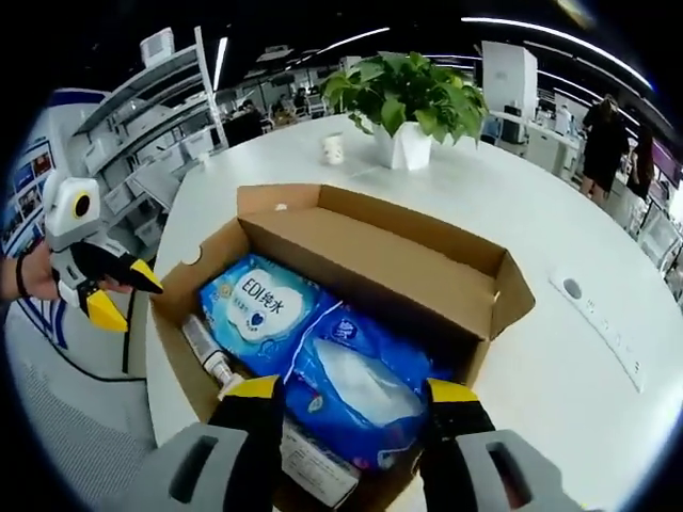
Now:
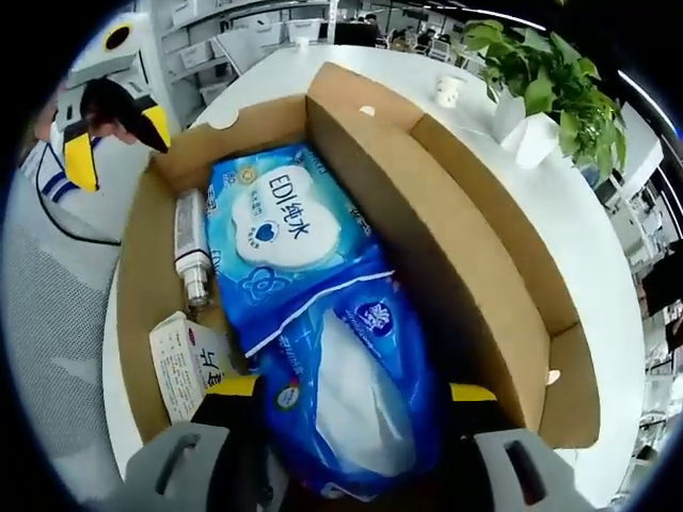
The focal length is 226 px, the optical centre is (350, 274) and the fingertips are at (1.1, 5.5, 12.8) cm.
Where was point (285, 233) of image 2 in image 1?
[269, 313]
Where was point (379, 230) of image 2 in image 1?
[323, 283]
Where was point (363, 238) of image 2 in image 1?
[316, 292]
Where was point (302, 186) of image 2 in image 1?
[265, 280]
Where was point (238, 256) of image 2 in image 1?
[246, 342]
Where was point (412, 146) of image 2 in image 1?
[322, 215]
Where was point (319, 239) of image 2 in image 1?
[292, 307]
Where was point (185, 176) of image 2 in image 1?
[180, 308]
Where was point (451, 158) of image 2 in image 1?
[354, 207]
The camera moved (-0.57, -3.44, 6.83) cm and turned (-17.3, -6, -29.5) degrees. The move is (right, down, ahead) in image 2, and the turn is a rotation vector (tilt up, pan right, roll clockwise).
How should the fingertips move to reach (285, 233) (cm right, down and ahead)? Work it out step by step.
Same point in image 1: (269, 313)
Lens distortion: too large to triangulate
Depth ≈ 14.4 cm
Right of the camera ≈ -4.3 cm
Down from the camera ≈ -2.7 cm
From the fingertips = (right, down, depth) - fingertips = (-4.3, -2.7, 14.4) - (1.1, 5.5, 12.8) = (-5.4, -8.2, 1.6) cm
Would the fingertips close on that exact spot? no
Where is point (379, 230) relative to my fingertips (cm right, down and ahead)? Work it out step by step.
Same point in image 1: (323, 283)
Lens distortion: small
Without the rotation = (323, 283) rotated by (17.3, 6, 29.5) degrees = (362, 207)
Disparity in y = 207 - 230 = -23 px
Pixels from centre = 207 - 274 = -67 px
Depth = (focal length × move down - pixels from centre × move ahead) / disparity = (226 × (-3.44) - (-67) × 6.83) / (-23) = (-777.44 - (-457.61)) / (-23) = -319.83 / (-23) = 13.9 cm
Right of the camera = (x - centre x) × depth / focal length = (379 - 350) × 13.9 / 226 = 1.8 cm
Down from the camera = (y - centre y) × depth / focal length = (230 - 274) × 13.9 / 226 = -2.7 cm
From the fingertips = (right, down, depth) - fingertips = (1.8, -2.7, 13.9) - (1.1, 5.5, 12.8) = (0.7, -8.2, 1.1) cm
Would the fingertips close on that exact spot? no
